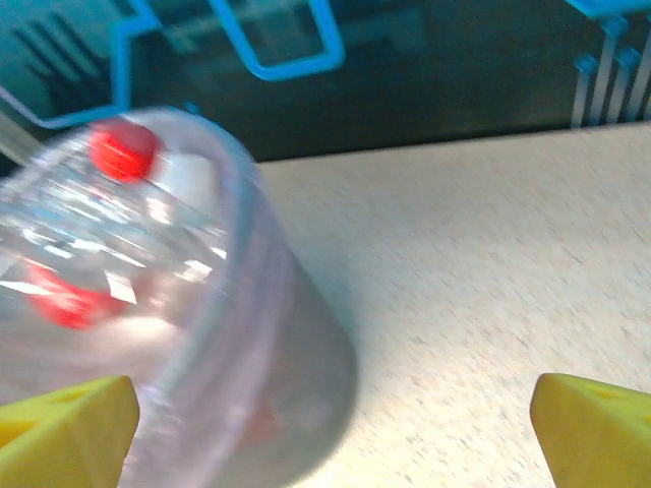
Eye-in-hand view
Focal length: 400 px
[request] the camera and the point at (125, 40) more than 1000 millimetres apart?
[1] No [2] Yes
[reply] [1] No
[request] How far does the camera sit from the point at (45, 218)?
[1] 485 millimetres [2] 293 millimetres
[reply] [2] 293 millimetres
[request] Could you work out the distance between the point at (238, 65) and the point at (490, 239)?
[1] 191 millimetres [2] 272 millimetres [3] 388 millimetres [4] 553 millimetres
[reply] [3] 388 millimetres
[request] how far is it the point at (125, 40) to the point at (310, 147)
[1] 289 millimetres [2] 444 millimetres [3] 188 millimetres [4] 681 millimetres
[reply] [1] 289 millimetres
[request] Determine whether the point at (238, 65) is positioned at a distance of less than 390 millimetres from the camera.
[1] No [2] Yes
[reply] [1] No
